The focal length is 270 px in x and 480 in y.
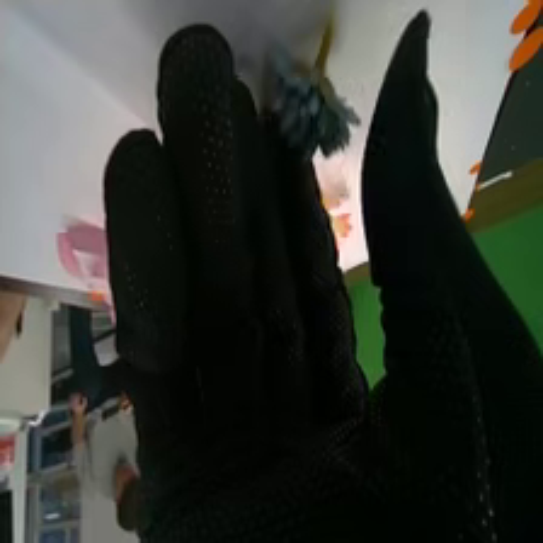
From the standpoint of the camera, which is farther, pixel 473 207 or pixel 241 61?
pixel 473 207

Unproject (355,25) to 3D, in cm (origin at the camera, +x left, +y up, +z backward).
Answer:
(-3.3, 5.6, -11.2)

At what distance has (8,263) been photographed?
173 mm

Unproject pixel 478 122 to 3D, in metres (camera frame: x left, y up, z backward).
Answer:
(-0.131, 0.053, -0.175)

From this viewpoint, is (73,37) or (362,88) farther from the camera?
(362,88)

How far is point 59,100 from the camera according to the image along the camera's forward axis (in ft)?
0.358

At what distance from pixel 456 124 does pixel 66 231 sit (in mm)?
245

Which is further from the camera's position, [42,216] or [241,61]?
[42,216]

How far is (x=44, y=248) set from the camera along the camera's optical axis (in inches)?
6.74

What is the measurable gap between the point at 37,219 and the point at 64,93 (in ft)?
0.232

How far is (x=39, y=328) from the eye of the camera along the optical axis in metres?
1.725

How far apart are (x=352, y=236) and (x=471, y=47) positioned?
13.5 cm

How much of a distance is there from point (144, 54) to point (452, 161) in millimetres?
206

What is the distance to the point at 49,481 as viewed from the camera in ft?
11.919

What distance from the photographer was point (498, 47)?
0.134 m

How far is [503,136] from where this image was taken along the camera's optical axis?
7.64 inches

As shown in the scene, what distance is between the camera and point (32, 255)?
173 millimetres
